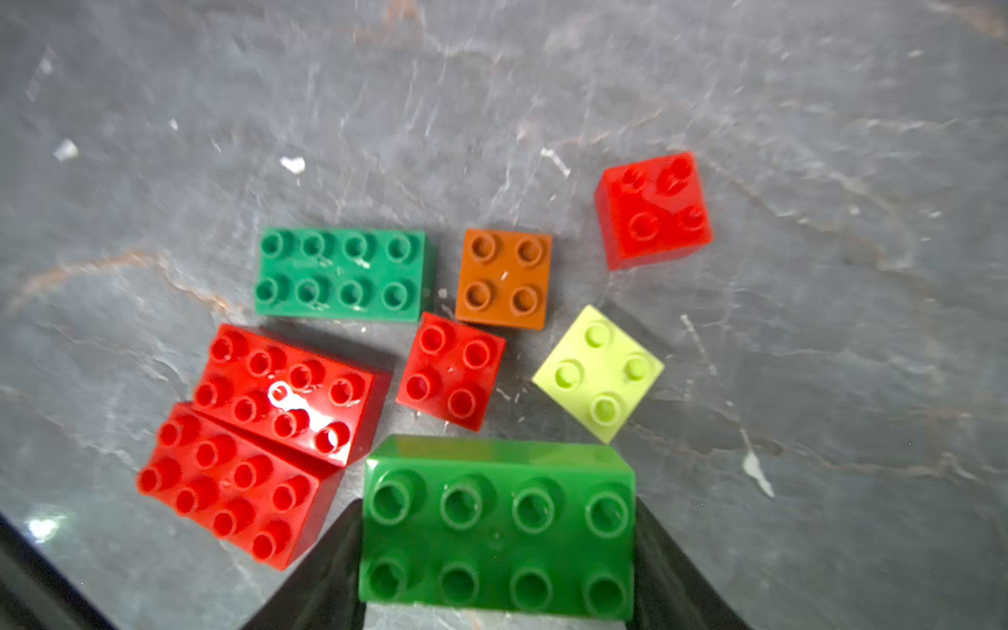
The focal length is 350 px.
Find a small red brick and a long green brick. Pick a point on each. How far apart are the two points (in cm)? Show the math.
Small red brick: pixel (452, 371), depth ≈ 12.3 cm
Long green brick: pixel (497, 539), depth ≈ 7.9 cm
Gap across the image ≈ 3.2 cm
Depth gap = 12.3 - 7.9 = 4.4 cm
Distance = √(gap across the image² + depth gap²) = √(3.2² + 4.4²) = 5.4 cm
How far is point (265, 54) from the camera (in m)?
0.166
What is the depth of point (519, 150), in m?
0.150
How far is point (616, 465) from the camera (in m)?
0.083
